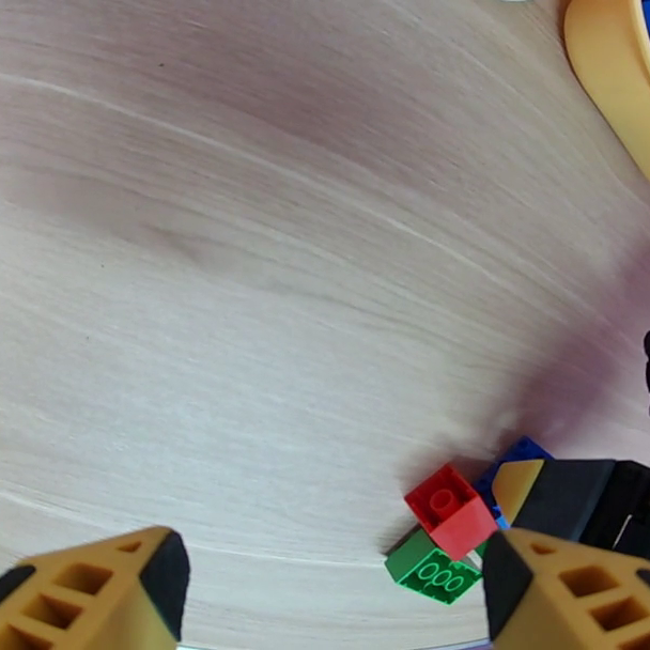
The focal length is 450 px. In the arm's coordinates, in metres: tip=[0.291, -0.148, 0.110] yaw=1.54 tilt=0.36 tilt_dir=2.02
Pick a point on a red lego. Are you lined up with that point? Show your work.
Red lego: pixel (445, 504)
Where the gripper would land: (256, 379)
Gap right in the picture: about 0.089 m
Gap up in the picture: about -0.078 m
Picture right, in the arm's axes = (cos(yaw), sin(yaw)) = (cos(1.54), sin(1.54)) = (0.031, 1.000)
Picture up, in the arm's axes = (-sin(yaw), cos(yaw)) = (-1.000, 0.031)
Move = gap right * picture right + gap up * picture up = 0.089 * (0.031, 1.000) + (-0.078) * (-1.000, 0.031) = (0.081, 0.087) m
New position = tip + move = (0.291, -0.148) + (0.081, 0.087) = (0.372, -0.061) m
Distance to move = sqrt(0.081^2 + 0.087^2) = 0.119 m
Lined up (within 0.02 m)? 0.119 >= 0.02, so no
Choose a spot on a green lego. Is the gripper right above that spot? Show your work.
Green lego: pixel (418, 565)
Where the gripper would land: (256, 379)
Gap right in the picture: about 0.075 m
Gap up in the picture: about -0.114 m
Picture right, in the arm's axes = (cos(yaw), sin(yaw)) = (cos(1.54), sin(1.54)) = (0.031, 1.000)
Picture up, in the arm's axes = (-sin(yaw), cos(yaw)) = (-1.000, 0.031)
Move = gap right * picture right + gap up * picture up = 0.075 * (0.031, 1.000) + (-0.114) * (-1.000, 0.031) = (0.116, 0.071) m
New position = tip + move = (0.291, -0.148) + (0.116, 0.071) = (0.407, -0.077) m
Distance to move = sqrt(0.116^2 + 0.071^2) = 0.136 m
Lined up (within 0.02 m)? 0.136 >= 0.02, so no
